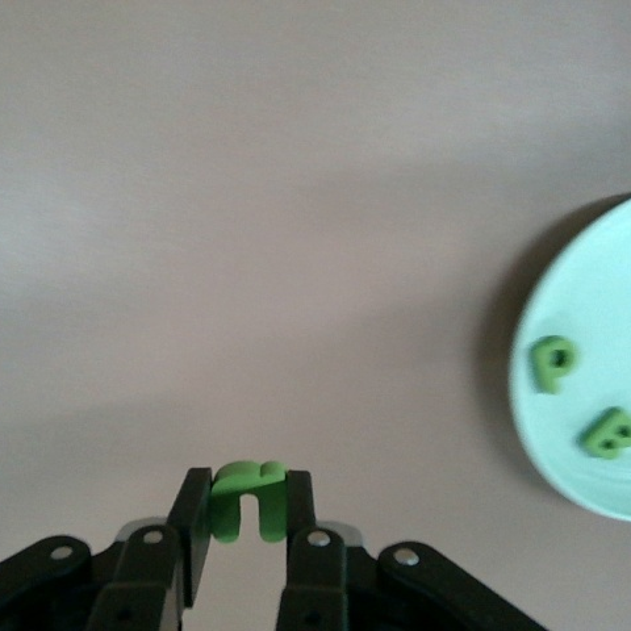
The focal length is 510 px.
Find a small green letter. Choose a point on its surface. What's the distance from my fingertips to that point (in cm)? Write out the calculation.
Where the fingertips would meet: at (248, 513), depth ≈ 16.4 cm
Small green letter: at (552, 354), depth ≈ 29.6 cm
Forward = object depth − fingertip depth = 29.6 − 16.4 = 13.2 cm
Right of the fingertips ≈ 17.0 cm
Down from the fingertips ≈ -4.3 cm
Distance = √(forward² + right² + down²) = √(13.2² + 17.0² + (-4.3)²) = 21.9 cm
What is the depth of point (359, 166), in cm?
27.8
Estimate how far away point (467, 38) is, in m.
0.266
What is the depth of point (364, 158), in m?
0.277
